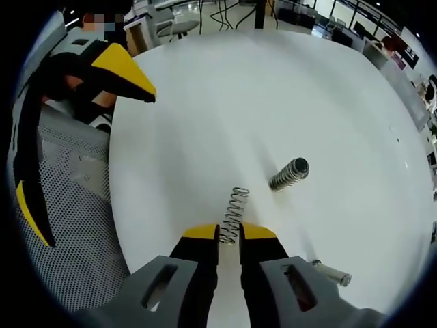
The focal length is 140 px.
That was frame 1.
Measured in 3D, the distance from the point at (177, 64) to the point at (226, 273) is 330 mm.
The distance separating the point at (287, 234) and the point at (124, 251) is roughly 179 mm.
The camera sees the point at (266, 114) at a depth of 169 mm.
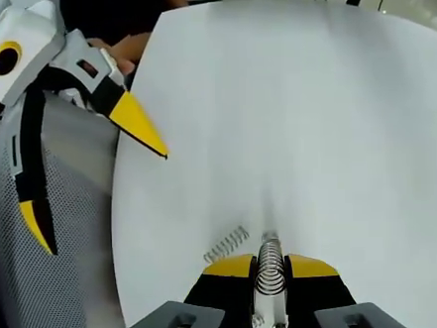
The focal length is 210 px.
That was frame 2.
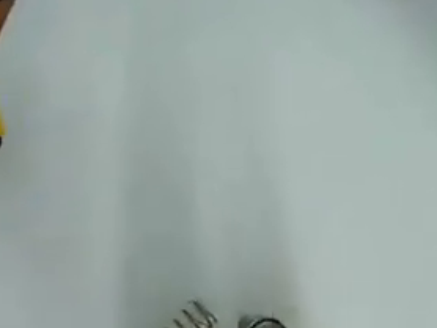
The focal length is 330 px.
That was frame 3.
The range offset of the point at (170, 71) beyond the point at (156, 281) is 55 mm.
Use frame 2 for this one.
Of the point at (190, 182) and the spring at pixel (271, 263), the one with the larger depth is the point at (190, 182).
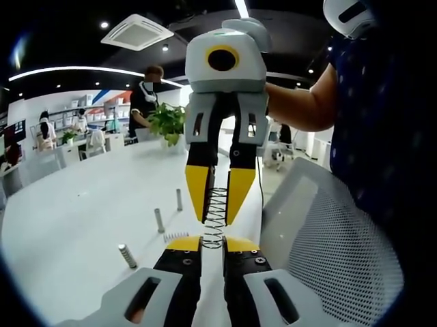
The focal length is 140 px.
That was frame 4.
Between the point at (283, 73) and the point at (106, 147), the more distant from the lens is the point at (283, 73).
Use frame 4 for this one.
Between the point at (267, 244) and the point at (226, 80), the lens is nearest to the point at (226, 80).
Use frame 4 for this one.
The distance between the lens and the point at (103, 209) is 305 mm.
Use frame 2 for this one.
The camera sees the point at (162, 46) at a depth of 316 mm.
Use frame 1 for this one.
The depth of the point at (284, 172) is 109 mm.
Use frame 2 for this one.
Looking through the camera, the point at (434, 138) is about 182 mm away.
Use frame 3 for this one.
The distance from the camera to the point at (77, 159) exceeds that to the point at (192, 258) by 27 mm.
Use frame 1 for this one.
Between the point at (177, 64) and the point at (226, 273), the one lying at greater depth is the point at (177, 64).
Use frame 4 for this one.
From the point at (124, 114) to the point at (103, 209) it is 4779 mm.
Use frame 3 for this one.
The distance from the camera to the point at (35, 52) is 227 mm.
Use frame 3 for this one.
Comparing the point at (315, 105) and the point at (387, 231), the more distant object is the point at (315, 105).
